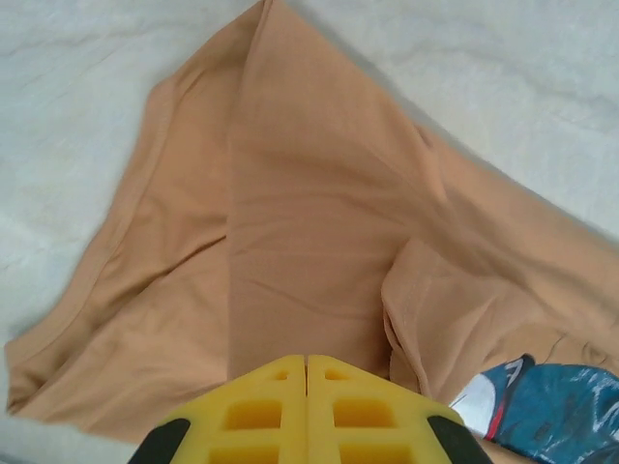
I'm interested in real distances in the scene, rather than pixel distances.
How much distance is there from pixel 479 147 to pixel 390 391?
0.18 m

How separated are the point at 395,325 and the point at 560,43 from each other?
0.597 ft

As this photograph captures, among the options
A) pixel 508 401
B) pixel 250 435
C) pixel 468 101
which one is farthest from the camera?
pixel 508 401

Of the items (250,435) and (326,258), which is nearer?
(250,435)

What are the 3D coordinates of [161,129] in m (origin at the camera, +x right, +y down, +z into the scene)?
(-0.077, -0.056, 0.203)

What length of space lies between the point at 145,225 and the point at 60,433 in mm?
148

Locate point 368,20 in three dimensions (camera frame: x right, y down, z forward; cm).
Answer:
(3.4, -11.2, 19.8)

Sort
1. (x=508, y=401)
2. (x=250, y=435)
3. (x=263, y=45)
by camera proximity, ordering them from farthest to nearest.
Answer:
(x=508, y=401), (x=263, y=45), (x=250, y=435)

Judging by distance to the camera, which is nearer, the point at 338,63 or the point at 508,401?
the point at 338,63

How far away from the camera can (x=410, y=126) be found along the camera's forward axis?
0.663 ft

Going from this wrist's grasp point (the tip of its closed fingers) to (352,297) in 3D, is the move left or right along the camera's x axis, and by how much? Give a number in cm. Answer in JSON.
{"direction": "right", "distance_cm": 2.8}

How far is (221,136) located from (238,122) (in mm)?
12

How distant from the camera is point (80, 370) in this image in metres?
0.23

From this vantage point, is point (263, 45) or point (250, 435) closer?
point (250, 435)

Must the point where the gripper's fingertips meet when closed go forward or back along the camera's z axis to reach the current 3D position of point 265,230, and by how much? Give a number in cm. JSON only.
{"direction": "forward", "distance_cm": 12.1}

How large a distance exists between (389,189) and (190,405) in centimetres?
16.8

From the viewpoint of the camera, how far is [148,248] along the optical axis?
0.22 meters

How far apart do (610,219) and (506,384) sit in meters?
0.12

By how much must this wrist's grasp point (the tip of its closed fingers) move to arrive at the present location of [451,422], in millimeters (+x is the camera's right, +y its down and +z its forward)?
(23, -4, -32)

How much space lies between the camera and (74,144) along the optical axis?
0.20m

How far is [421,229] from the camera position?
0.724 ft

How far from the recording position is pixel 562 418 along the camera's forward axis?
0.846ft

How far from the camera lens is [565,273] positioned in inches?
9.05

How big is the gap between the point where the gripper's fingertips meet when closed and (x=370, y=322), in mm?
143

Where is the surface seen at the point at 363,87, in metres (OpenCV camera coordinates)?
(0.031, -0.076, 0.197)

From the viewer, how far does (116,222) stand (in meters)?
0.21

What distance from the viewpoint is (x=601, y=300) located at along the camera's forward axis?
0.24 metres
